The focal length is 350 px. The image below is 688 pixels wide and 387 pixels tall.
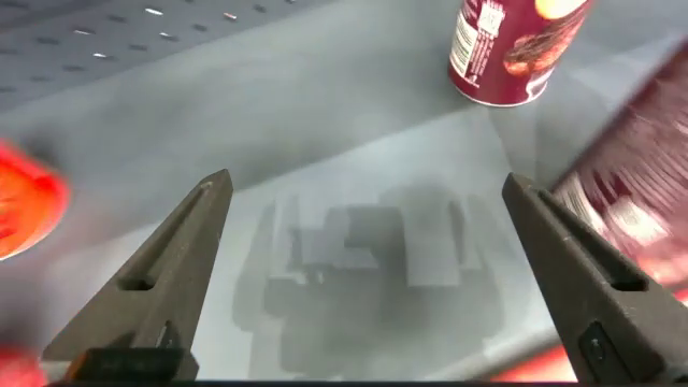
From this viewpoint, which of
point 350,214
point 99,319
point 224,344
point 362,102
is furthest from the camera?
point 362,102

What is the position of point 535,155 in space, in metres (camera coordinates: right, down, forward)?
(0.118, -0.028, 0.218)

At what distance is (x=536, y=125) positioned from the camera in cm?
22.9

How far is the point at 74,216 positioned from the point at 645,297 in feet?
0.920

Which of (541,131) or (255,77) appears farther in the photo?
(255,77)

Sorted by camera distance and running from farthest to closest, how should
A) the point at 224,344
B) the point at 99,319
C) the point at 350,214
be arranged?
the point at 350,214, the point at 224,344, the point at 99,319

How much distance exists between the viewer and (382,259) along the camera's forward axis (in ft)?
0.634

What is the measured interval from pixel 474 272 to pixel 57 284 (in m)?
0.234

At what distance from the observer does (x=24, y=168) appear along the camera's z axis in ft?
0.670

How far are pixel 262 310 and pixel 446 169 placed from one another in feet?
0.442

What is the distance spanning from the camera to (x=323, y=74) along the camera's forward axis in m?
0.270

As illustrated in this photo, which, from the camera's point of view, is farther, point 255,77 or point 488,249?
point 255,77

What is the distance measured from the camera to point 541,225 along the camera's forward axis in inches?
4.08

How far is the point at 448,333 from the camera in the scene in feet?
0.560

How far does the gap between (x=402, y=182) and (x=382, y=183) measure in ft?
0.041

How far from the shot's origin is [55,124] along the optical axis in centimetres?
26.8

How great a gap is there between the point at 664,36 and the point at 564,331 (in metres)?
0.288

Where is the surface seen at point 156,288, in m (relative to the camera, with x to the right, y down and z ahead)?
(-0.042, 0.020, 0.079)

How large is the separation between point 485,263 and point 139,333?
165 millimetres

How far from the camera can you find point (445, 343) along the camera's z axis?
0.169 meters

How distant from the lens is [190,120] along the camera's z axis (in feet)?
0.846

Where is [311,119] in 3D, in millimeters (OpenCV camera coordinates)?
(-23, -56, 248)
